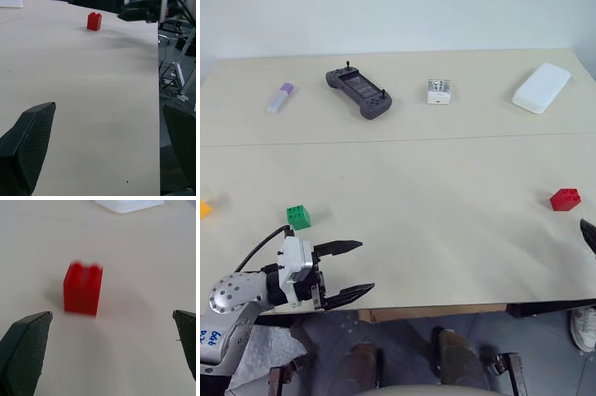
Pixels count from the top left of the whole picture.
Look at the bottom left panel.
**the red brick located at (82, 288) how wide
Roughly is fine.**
3 cm

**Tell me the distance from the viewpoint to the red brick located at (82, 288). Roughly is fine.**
15 cm

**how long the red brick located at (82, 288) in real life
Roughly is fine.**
4 cm

